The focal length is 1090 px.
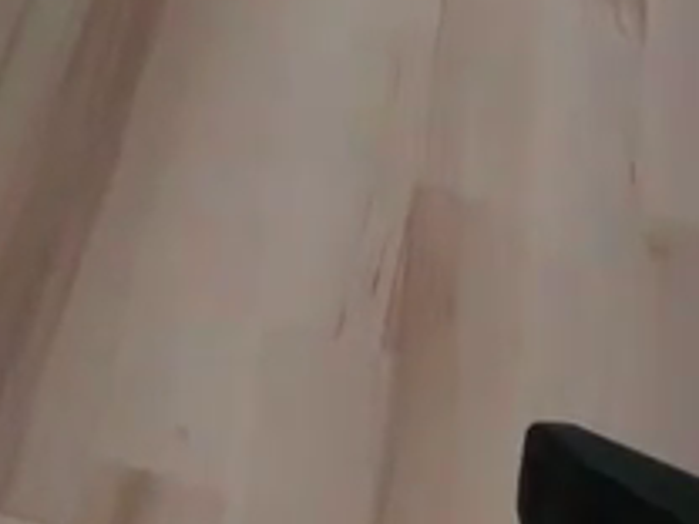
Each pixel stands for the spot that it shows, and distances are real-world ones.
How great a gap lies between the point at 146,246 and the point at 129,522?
0.098 meters

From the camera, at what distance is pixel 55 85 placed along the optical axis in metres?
0.396

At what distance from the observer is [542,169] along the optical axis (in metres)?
0.452

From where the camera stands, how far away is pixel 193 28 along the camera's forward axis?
428 millimetres

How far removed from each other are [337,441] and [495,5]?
216 mm

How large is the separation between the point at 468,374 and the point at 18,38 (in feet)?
0.679

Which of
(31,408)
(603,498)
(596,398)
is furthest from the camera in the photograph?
(596,398)

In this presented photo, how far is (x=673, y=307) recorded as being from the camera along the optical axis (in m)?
0.441

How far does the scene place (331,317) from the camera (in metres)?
0.389

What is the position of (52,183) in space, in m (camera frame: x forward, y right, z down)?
(0.376, -0.106, -0.028)

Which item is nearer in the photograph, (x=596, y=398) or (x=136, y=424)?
(x=136, y=424)

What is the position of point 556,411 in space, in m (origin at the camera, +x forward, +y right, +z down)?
(0.402, 0.070, 0.053)

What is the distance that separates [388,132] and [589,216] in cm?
8.5

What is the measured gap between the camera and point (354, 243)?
40.7 cm

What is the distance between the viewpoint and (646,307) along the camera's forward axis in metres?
0.437

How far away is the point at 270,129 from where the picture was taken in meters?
0.418

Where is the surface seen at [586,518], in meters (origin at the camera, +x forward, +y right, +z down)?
(0.102, 0.020, 0.023)

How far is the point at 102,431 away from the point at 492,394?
5.47 inches

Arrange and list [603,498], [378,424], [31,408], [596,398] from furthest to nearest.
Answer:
[596,398], [378,424], [31,408], [603,498]

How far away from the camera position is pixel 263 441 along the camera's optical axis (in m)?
0.359

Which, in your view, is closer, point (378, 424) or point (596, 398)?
point (378, 424)

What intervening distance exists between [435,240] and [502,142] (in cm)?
5.8
